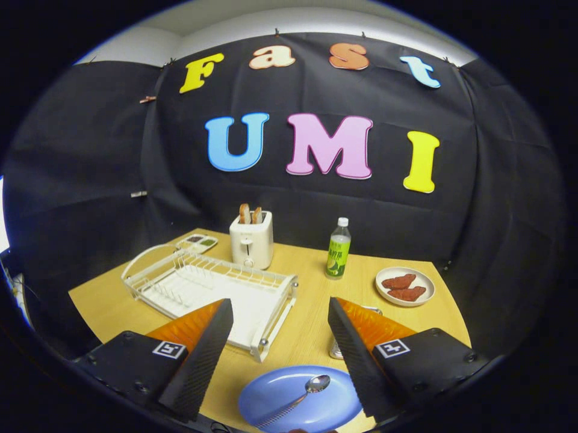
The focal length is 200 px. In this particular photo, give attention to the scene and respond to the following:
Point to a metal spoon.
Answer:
(299, 399)

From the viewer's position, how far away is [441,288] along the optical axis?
471 millimetres

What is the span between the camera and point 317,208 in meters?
0.803

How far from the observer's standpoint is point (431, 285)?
1.518 feet

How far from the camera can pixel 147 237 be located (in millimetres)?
955

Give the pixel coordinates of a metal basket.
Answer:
(340, 347)

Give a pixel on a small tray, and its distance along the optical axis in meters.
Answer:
[197, 242], 0.755 meters

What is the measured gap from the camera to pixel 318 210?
806mm

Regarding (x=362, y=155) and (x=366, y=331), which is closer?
(x=366, y=331)

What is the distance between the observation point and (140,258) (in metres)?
0.610

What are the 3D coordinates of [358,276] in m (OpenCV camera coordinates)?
(0.226, 0.221, 0.581)

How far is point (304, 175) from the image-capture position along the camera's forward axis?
0.769 metres

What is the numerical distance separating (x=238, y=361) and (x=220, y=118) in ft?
3.186

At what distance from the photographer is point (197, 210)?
36.64 inches

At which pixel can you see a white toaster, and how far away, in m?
(251, 240), 0.565 m

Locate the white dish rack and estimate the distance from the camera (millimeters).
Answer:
[212, 285], 494 millimeters

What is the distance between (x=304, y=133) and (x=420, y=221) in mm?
661

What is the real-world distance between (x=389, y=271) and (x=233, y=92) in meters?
1.039

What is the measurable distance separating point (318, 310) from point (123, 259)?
1059mm

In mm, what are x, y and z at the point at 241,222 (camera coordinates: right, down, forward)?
(-153, 23, 619)

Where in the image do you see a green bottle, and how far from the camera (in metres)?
(338, 250), 0.540 metres

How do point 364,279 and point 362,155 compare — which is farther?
point 362,155

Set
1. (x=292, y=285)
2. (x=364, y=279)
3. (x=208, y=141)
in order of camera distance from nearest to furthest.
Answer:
(x=292, y=285) → (x=364, y=279) → (x=208, y=141)
